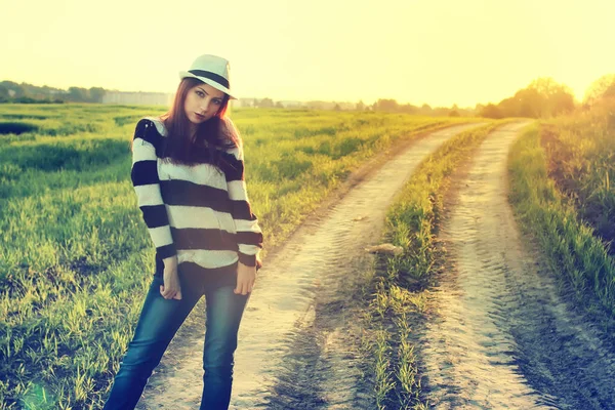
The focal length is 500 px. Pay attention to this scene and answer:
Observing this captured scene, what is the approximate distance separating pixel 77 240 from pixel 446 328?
474 cm

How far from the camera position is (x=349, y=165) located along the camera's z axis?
12797 millimetres

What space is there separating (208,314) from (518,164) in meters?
10.6

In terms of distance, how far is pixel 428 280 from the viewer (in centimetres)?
564

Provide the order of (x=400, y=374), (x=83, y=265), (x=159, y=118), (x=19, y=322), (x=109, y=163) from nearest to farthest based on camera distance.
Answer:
(x=159, y=118)
(x=400, y=374)
(x=19, y=322)
(x=83, y=265)
(x=109, y=163)

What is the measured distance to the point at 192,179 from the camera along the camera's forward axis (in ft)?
7.91

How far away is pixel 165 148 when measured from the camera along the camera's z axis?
2.38m

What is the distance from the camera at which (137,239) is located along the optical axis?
6805mm

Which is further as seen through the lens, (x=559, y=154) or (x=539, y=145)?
(x=539, y=145)

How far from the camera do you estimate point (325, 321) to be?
4.76 metres

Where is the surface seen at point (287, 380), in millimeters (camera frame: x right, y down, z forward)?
(-150, 1322, 3795)

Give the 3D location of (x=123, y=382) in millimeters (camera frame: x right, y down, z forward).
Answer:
(-862, 833, 2365)

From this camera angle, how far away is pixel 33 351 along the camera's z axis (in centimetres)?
406

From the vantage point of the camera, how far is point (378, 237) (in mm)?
7035

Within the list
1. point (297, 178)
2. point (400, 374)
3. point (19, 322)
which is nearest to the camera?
point (400, 374)

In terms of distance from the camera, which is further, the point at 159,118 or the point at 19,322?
the point at 19,322

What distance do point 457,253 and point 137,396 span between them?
492cm

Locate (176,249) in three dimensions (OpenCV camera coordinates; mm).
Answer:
(-637, 217, 2459)

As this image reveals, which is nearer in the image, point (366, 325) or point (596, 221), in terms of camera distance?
point (366, 325)

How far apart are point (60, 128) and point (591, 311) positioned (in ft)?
72.4

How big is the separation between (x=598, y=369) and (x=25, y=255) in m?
5.93

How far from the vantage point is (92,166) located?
13.0m

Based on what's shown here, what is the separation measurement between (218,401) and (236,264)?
0.69m
